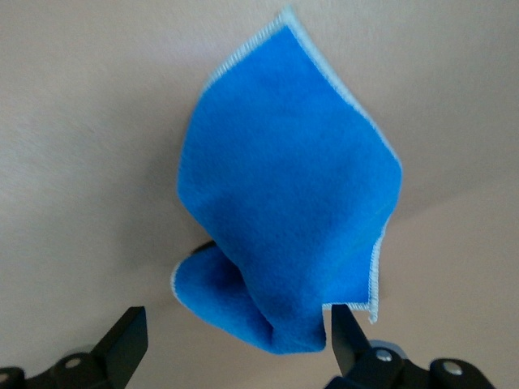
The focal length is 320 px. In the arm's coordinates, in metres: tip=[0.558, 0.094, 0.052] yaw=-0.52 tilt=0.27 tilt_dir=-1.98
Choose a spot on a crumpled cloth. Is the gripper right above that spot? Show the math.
Crumpled cloth: at (292, 195)
Going straight down, the gripper lands at: (240, 309)
Gap right in the picture: about 0.027 m
Gap up in the picture: about 0.058 m
Picture right, in the arm's axes = (cos(yaw), sin(yaw)) = (cos(-0.52), sin(-0.52)) = (0.868, -0.497)
Picture up, in the arm's axes = (-sin(yaw), cos(yaw)) = (0.497, 0.868)
Move = gap right * picture right + gap up * picture up = 0.027 * (0.868, -0.497) + 0.058 * (0.497, 0.868) = (0.052, 0.037) m
Goal = tip + move = (0.558, 0.094) + (0.052, 0.037) = (0.610, 0.131) m
Distance to move = sqrt(0.052^2 + 0.037^2) = 0.064 m
Lined up (within 0.02 m)? 0.064 >= 0.02, so no
